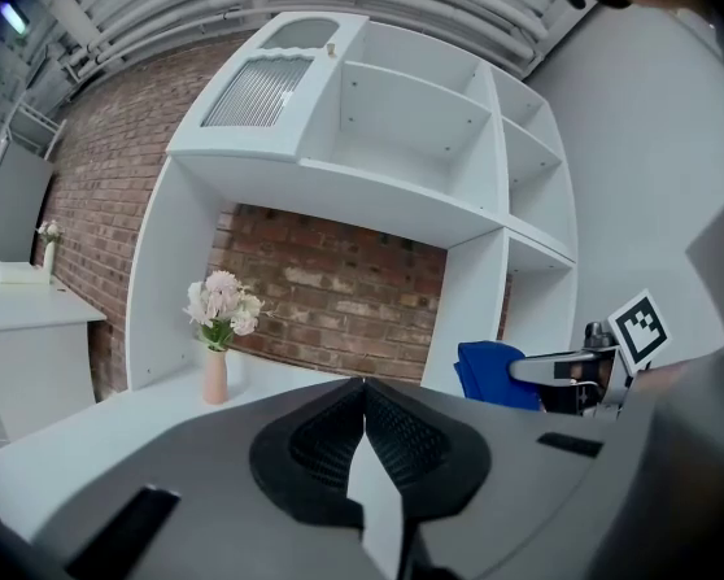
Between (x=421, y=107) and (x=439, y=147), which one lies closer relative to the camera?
(x=421, y=107)

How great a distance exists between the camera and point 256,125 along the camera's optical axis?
0.880ft

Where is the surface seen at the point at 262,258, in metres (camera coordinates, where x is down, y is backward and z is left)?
(-0.096, -0.574, 0.312)

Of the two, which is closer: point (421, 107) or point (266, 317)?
point (421, 107)

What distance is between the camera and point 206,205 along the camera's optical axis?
1.370 ft

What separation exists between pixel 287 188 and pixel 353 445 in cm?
44.7

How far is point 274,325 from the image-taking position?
1.900 ft

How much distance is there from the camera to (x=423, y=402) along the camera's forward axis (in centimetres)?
7.8

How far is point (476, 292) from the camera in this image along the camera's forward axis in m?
0.393

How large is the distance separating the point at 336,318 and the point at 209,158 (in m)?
0.517

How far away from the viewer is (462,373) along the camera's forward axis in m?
0.239

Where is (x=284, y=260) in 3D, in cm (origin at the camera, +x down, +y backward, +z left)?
(-9.2, -58.2, 24.0)

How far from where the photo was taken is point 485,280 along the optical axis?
367mm

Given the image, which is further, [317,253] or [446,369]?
[317,253]

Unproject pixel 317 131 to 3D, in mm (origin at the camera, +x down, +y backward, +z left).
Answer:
(-323, -327, 92)

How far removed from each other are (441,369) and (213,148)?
0.683 m

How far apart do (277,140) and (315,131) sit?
3.96 inches

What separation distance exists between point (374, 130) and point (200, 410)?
0.871m

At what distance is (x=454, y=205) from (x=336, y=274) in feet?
1.281

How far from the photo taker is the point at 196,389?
370mm

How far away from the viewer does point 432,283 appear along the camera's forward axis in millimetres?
636
